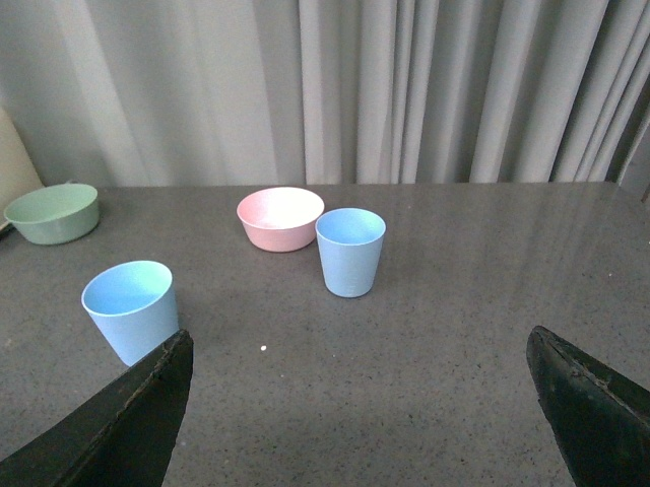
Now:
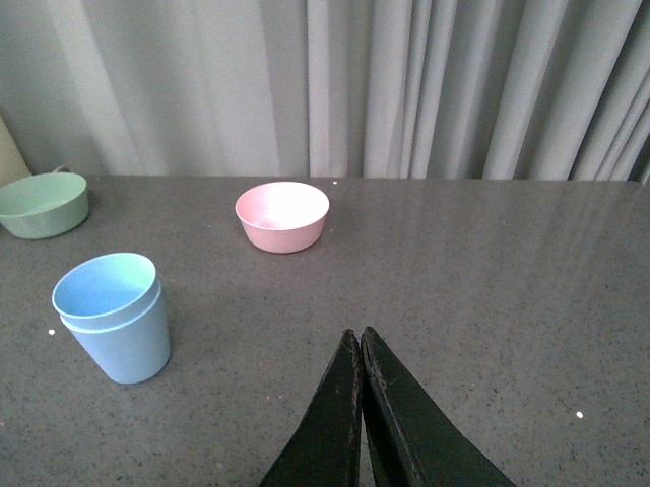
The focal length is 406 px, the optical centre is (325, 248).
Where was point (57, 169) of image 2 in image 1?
[69, 181]
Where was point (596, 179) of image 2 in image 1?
[575, 179]
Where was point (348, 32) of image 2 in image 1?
[339, 49]
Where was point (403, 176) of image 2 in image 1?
[394, 181]
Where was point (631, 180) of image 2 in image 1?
[608, 180]
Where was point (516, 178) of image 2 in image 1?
[500, 181]
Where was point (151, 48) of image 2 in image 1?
[157, 67]
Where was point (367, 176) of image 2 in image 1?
[360, 182]
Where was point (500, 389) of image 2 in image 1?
[483, 364]
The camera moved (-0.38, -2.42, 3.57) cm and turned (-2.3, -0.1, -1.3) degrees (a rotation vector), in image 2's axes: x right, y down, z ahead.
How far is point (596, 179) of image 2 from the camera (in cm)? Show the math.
In image 1: (575, 179)
Lens distortion: small
Corrected for the turn = (575, 179) rotated by (2.3, 0.1, 1.3) degrees = (580, 168)
Disparity in x = 580 − 596 = -16 px
Pixels from centre = 580 − 325 = 255 px
Depth = (focal length × move right − pixels from centre × move ahead) ÷ disparity = (406 × (-0.38) − 255 × 3.57) ÷ (-16) = (-154.28 − 910.35) ÷ (-16) = -1064.63 ÷ (-16) = 66.5 cm
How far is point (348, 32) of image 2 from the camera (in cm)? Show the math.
In image 1: (339, 49)
Lens distortion: small
Corrected for the turn = (339, 49) rotated by (2.3, 0.1, 1.3) degrees = (345, 29)
Disparity in x = 345 − 348 = -3 px, too small to triangulate
Estimated depth ≈ 55.3 cm
